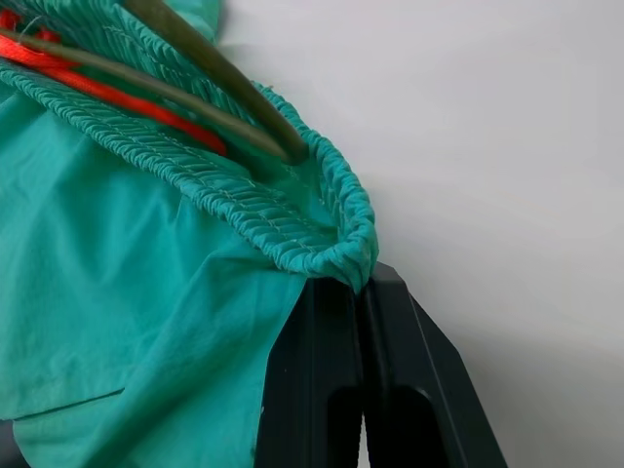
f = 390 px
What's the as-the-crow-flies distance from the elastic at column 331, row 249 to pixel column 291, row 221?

Approximately 0.018m

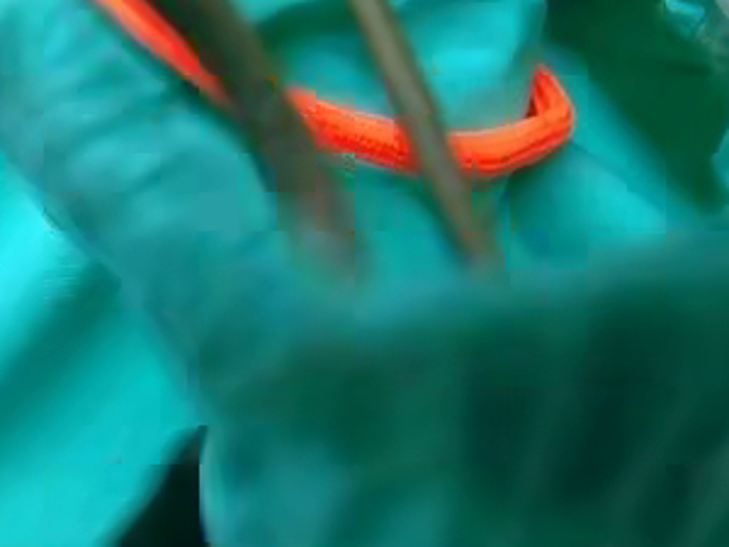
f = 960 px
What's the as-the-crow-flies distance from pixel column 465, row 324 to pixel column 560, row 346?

Approximately 0.008m

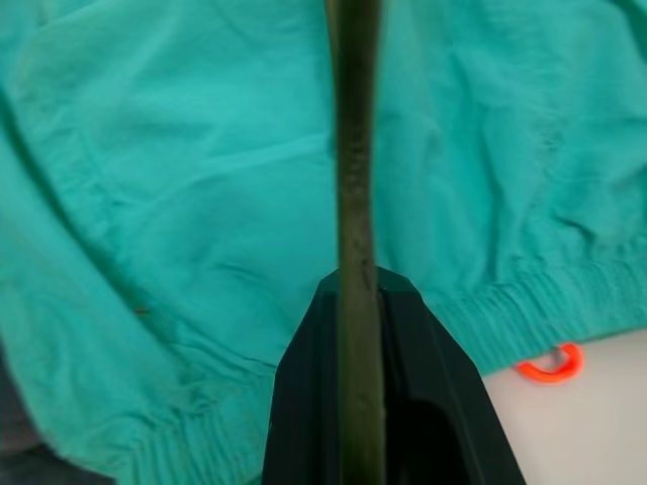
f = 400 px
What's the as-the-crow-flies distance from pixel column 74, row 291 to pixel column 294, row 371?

Approximately 0.088m

